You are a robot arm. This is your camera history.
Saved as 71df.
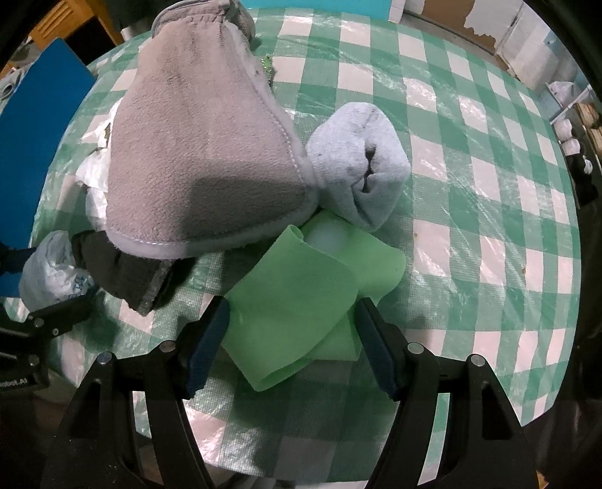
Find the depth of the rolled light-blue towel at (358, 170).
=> 10.0 cm
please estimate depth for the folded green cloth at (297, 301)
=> 10.0 cm
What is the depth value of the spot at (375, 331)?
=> 8.4 cm
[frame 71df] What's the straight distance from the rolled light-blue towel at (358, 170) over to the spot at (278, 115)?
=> 5.3 cm
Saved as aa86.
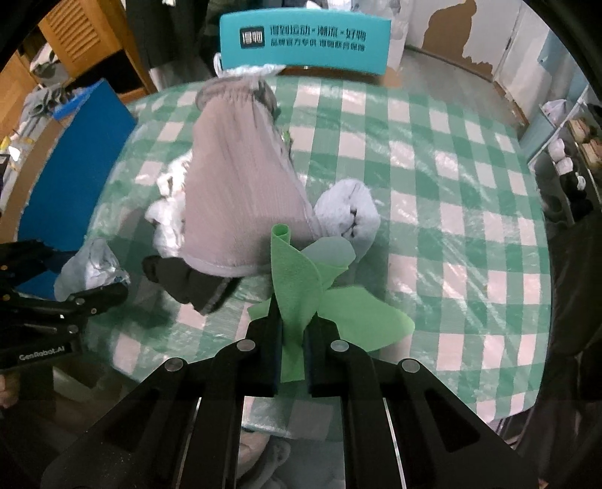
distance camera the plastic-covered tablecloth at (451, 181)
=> 21.2 cm
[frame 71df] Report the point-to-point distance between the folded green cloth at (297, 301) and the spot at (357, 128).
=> 8.3 cm
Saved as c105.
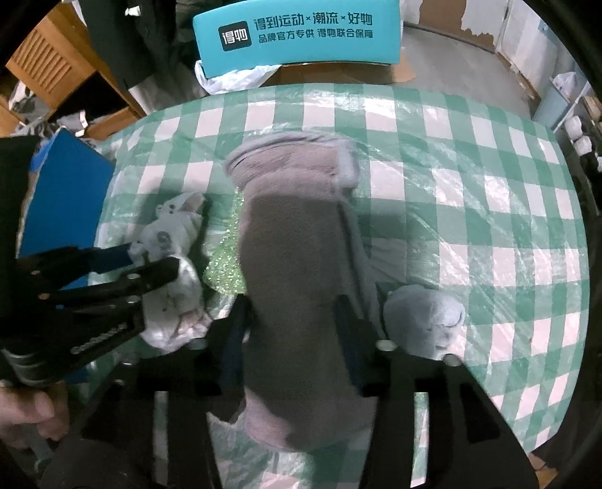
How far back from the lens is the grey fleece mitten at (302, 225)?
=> 13.7 cm
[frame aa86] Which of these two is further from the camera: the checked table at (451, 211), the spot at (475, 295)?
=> the checked table at (451, 211)
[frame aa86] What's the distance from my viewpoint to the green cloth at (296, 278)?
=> 10.3 cm
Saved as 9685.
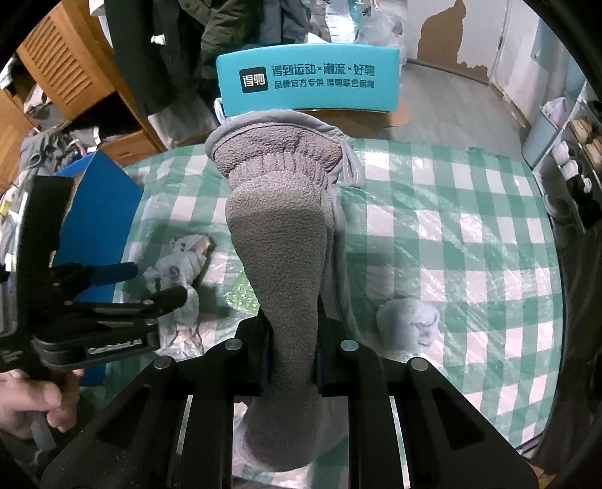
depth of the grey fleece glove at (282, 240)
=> 9.7 cm
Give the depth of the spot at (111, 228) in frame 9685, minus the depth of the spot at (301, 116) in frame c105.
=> 4.5 cm
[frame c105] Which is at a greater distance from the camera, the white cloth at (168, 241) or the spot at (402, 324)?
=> the white cloth at (168, 241)
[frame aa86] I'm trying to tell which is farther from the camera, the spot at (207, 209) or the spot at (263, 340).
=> the spot at (207, 209)
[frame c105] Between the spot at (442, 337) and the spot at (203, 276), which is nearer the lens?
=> the spot at (442, 337)
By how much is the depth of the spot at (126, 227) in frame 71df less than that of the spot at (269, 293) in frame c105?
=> 4.2 cm
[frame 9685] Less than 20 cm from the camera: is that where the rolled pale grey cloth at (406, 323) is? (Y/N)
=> Y
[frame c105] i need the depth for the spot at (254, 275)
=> 12.9 cm
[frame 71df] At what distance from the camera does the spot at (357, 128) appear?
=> 9.5 cm
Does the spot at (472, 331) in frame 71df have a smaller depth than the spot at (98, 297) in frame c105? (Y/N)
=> N
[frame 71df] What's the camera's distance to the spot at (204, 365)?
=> 7.3 cm
